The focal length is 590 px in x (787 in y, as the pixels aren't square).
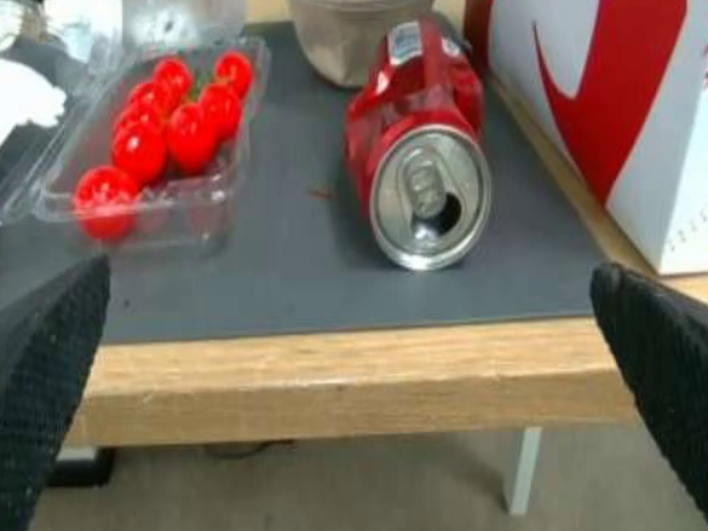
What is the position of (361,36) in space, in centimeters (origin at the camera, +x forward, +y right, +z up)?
(40.1, 0.4, 11.7)

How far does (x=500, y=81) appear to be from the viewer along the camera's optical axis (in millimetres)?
435

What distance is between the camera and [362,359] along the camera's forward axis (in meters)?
0.24

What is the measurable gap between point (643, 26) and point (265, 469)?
1049 millimetres

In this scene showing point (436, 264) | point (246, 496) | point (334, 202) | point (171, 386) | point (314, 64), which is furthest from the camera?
point (246, 496)

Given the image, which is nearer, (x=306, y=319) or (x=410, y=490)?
(x=306, y=319)

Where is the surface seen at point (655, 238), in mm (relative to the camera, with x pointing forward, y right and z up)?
(268, 130, 9)

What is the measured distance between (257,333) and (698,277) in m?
0.19

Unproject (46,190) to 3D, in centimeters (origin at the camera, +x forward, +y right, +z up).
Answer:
(28.1, -15.5, 2.8)

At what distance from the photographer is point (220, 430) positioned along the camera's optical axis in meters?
0.23

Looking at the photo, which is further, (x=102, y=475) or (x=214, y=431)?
(x=102, y=475)

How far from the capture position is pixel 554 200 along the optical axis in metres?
0.32

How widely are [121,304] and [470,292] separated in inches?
6.18

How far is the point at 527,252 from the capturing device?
285 millimetres

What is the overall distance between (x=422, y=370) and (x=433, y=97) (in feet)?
0.31

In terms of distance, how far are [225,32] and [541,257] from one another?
1.155 feet

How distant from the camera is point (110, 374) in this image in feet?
0.75

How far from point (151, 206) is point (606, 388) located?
197 millimetres

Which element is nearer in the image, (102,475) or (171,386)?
(171,386)

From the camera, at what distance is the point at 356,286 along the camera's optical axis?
269 millimetres

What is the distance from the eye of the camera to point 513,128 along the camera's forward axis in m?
0.39

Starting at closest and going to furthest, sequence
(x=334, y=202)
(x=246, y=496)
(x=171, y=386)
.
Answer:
1. (x=171, y=386)
2. (x=334, y=202)
3. (x=246, y=496)

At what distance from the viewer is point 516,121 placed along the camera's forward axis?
39.5 cm
